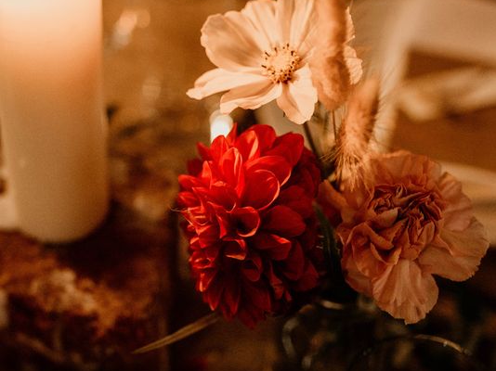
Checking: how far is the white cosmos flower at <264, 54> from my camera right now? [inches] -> I'd say 19.9 inches.
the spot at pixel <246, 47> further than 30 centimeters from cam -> Yes
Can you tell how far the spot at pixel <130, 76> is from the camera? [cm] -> I'd estimate 86.3 centimeters.
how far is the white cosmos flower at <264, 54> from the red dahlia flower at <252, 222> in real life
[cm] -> Just about 7.6 centimeters.
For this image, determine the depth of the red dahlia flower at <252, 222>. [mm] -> Close to 479 millimeters.
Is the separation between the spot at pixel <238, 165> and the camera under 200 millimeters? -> No
